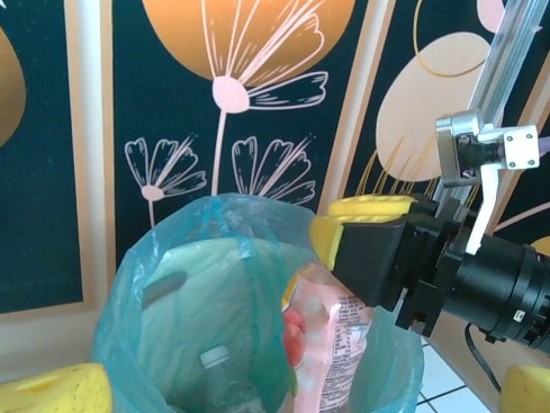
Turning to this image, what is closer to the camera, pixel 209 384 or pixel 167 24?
pixel 167 24

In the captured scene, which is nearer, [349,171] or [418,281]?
[418,281]

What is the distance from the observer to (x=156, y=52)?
50.3cm

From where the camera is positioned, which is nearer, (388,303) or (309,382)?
(388,303)

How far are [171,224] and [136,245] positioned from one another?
0.174ft

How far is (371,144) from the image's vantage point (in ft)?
2.284

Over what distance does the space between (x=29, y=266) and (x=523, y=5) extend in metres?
0.780

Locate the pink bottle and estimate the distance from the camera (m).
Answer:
(322,346), 0.305 m

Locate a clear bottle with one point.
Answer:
(217, 377)

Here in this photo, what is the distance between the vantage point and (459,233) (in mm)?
248

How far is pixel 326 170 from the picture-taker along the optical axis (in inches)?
26.95

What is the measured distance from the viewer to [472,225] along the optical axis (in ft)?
0.836

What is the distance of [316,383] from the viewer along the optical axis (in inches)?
12.50

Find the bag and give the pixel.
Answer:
(144, 323)

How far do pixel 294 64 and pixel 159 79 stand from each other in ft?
0.560

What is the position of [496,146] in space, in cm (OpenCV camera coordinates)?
(11.7, -3.2, 23.0)

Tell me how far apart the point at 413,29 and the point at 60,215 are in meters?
0.527

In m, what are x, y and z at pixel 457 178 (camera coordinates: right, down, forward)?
(0.103, -0.016, 0.246)

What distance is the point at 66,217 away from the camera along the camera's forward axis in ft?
1.815

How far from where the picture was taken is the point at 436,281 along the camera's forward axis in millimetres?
239
